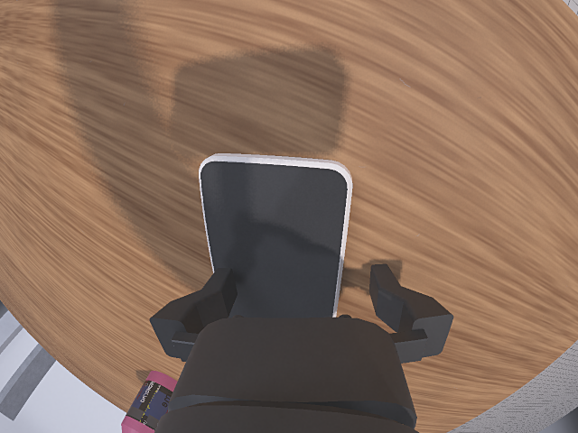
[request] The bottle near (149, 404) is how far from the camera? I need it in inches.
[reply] 8.4 in
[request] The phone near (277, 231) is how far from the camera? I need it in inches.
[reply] 4.9 in
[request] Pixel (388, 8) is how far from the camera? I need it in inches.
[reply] 3.1 in
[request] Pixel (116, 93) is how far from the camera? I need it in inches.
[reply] 4.7 in
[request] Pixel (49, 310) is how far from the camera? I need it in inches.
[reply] 11.6 in
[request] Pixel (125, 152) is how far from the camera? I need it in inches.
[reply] 5.3 in
